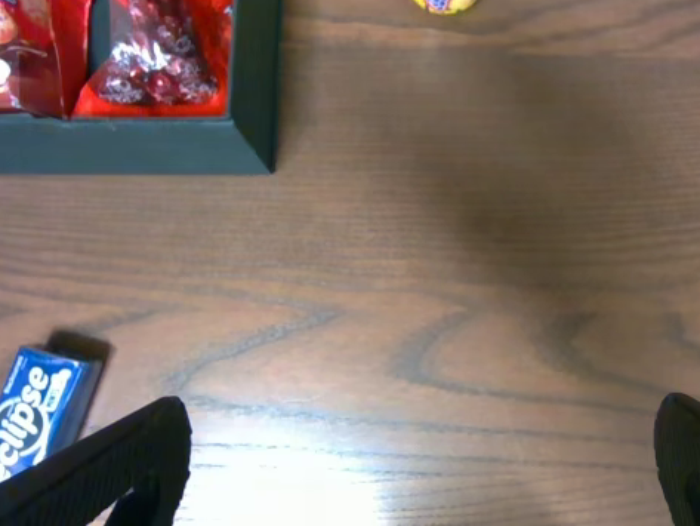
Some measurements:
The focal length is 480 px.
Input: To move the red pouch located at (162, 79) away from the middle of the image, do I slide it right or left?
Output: Left
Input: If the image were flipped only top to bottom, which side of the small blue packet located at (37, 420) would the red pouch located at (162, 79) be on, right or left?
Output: Right
